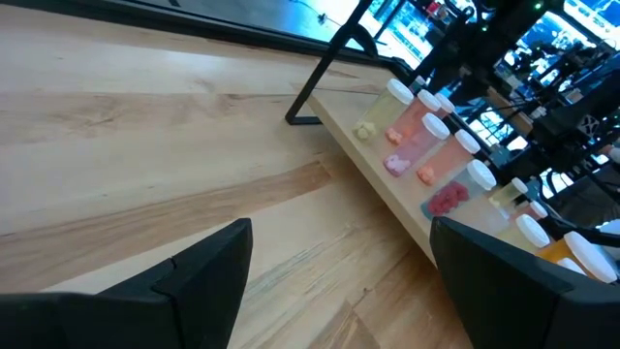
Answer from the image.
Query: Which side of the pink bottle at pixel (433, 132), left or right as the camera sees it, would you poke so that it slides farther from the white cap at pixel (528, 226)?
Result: right
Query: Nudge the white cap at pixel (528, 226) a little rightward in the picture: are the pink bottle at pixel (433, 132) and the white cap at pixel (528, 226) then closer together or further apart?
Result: further apart
